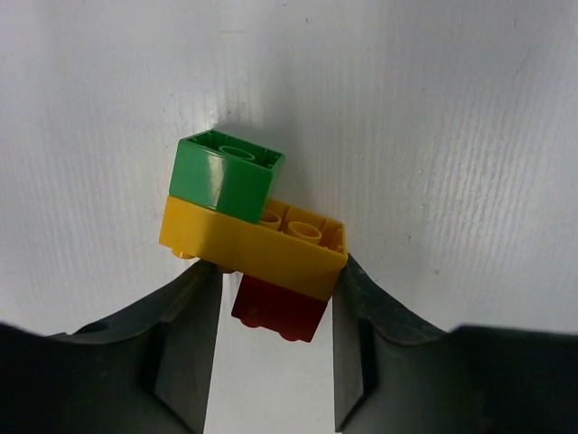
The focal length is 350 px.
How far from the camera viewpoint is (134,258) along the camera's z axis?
160 mm

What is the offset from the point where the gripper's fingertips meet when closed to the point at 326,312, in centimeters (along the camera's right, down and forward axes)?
(2.4, 2.4, 1.1)

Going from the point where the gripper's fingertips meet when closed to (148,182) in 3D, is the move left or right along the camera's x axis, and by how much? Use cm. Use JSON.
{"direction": "left", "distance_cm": 5.1}

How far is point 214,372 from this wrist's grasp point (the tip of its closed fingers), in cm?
7.3

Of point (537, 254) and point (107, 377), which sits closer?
point (107, 377)

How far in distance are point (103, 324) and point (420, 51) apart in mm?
126

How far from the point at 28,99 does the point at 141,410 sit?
132mm

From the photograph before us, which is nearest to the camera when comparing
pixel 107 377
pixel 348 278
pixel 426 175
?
pixel 107 377

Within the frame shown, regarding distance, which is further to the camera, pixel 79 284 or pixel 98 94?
pixel 79 284

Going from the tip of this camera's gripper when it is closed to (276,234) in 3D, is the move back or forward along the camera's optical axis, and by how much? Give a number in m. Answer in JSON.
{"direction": "back", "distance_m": 0.034}

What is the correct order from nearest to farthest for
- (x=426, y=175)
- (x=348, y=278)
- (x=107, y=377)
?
(x=107, y=377), (x=348, y=278), (x=426, y=175)

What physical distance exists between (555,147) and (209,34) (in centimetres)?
13.1

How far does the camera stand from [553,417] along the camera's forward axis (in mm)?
29

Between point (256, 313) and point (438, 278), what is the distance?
0.258 ft

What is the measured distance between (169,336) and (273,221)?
5.8 cm

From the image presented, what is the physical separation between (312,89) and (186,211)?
0.062m

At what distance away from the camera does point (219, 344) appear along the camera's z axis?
6.80 inches

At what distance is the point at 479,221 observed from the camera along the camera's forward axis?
0.139 metres

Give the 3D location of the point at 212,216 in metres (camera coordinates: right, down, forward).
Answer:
(-0.023, -0.002, 0.114)

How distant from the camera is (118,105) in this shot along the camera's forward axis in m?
0.136

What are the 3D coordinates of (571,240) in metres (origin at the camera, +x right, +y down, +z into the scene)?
(0.113, 0.007, 0.138)

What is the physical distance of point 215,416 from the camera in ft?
0.624

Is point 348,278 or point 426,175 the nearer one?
point 348,278

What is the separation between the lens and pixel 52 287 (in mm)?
170

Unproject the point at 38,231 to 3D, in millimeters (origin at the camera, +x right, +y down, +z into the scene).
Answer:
(-113, 4, 160)

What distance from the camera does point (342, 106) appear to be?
5.06 inches

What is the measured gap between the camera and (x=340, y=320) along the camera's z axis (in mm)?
106
